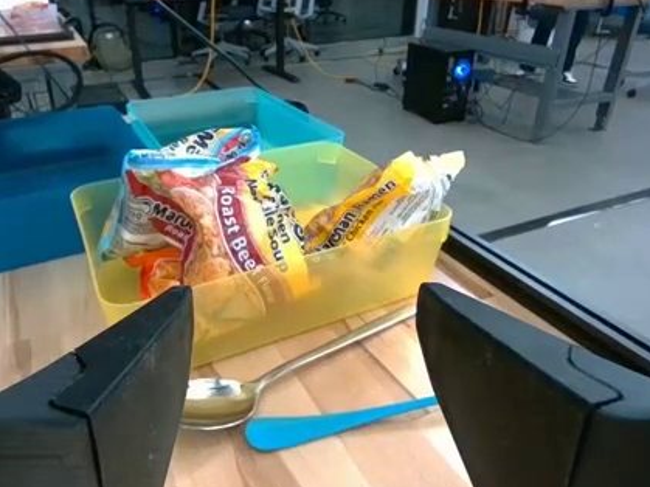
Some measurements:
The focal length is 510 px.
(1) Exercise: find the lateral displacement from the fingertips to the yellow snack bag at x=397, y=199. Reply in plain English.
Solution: The left-right offset of the yellow snack bag at x=397, y=199 with respect to the end effector is 7.3 cm right.
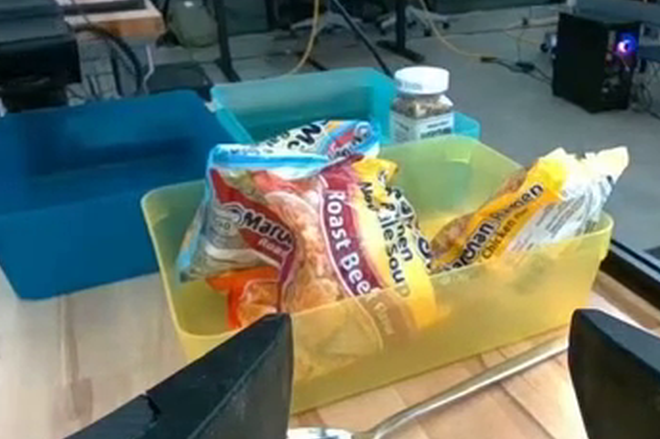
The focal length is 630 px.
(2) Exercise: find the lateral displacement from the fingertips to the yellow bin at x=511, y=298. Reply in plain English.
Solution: The left-right offset of the yellow bin at x=511, y=298 with respect to the end effector is 5.9 cm right.
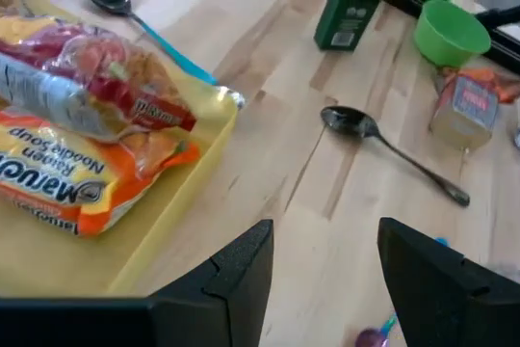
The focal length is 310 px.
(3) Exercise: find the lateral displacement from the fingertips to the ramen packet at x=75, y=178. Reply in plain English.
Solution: The left-right offset of the ramen packet at x=75, y=178 with respect to the end effector is 16.1 cm left.
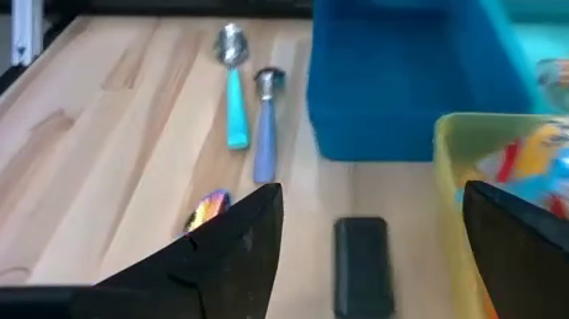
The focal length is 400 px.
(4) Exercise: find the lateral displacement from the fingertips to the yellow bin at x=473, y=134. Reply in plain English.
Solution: The left-right offset of the yellow bin at x=473, y=134 with respect to the end effector is 8.9 cm right.
